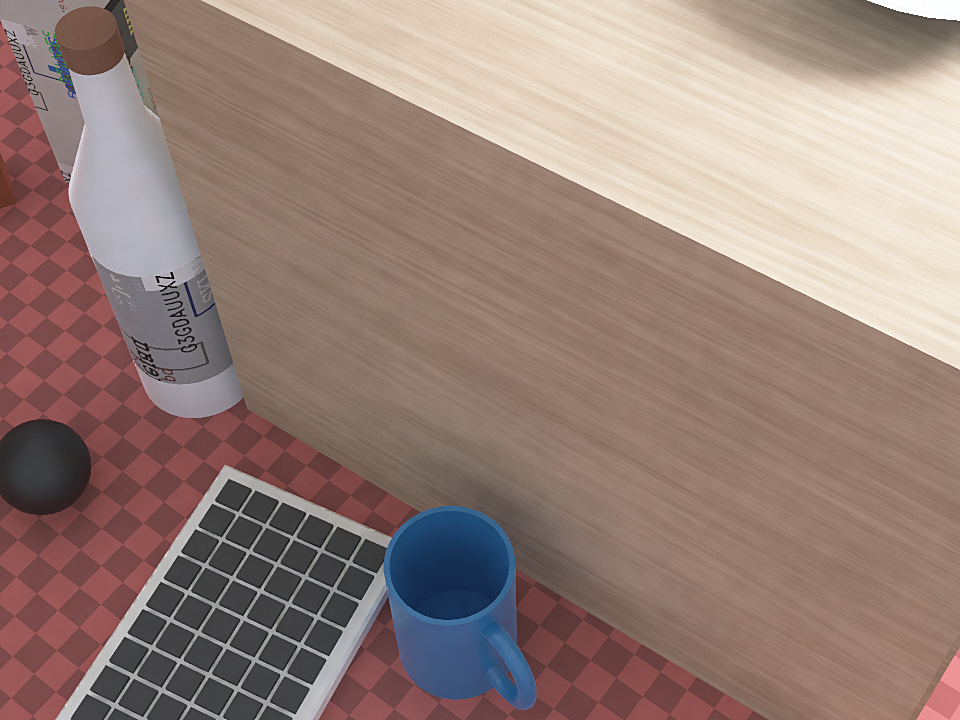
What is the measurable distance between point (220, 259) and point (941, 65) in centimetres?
39.6

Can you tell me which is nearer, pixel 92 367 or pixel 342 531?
pixel 342 531

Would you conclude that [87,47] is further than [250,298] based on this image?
No

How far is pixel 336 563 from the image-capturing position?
87.9 cm

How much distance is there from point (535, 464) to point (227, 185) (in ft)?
0.690

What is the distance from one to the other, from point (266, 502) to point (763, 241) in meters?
0.440

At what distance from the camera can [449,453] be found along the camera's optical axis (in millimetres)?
825

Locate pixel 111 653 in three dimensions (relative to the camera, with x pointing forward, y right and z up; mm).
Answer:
(855, -210, -167)

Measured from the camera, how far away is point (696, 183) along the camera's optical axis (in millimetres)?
569

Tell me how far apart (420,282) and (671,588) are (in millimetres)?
218

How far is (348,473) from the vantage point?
0.932m

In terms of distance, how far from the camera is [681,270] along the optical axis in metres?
0.573

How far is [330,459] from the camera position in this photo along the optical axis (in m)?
0.938

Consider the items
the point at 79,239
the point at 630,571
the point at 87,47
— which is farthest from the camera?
the point at 79,239

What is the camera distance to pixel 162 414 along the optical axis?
96.0 cm

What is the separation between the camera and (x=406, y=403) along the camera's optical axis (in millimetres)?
810

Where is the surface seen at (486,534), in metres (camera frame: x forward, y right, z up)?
(0.808, 0.004, -0.094)

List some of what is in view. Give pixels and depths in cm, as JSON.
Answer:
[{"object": "ball", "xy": [43, 467], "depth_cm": 88.0}, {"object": "mug", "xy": [453, 585], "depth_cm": 87.6}]
